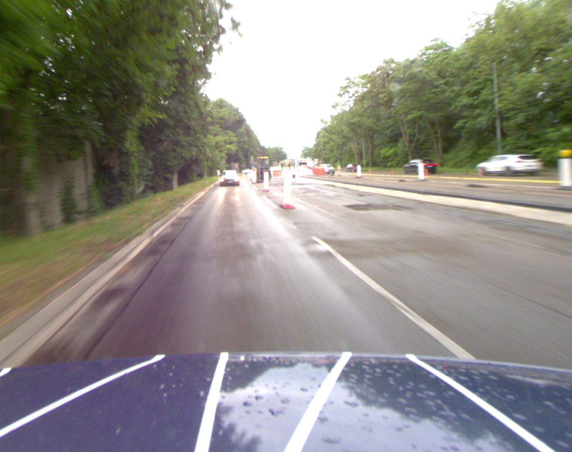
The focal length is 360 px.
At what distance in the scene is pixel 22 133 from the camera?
8.08 metres

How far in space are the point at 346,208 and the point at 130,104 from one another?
9.26 metres

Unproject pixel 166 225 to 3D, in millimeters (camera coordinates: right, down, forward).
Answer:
(-3394, 1, 9898)

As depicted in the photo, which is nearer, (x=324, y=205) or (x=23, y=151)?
(x=23, y=151)

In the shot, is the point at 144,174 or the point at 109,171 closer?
the point at 109,171

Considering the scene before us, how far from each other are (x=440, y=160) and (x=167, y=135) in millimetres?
33793

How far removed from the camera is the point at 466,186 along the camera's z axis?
20226mm

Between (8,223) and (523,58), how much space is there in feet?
120

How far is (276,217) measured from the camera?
1186 centimetres

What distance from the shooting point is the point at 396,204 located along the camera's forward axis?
15278mm

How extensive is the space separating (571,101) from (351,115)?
33.1 meters

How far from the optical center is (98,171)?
54.1 feet

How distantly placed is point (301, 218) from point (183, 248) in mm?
4773

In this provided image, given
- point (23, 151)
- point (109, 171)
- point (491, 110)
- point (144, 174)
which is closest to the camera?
point (23, 151)

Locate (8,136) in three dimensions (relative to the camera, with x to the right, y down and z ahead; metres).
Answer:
(-7.20, -2.24, 8.12)

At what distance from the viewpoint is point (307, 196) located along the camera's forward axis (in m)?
19.4

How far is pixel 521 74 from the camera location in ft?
88.5

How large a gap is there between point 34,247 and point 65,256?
1999mm

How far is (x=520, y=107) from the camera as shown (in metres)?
32.4

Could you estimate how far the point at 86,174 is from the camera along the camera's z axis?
12.9m

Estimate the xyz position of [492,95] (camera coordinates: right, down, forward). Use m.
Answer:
(17.28, -11.45, 33.25)

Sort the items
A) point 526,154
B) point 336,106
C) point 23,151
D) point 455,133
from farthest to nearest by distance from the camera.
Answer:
point 336,106 → point 455,133 → point 526,154 → point 23,151

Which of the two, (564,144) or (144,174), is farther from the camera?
(564,144)
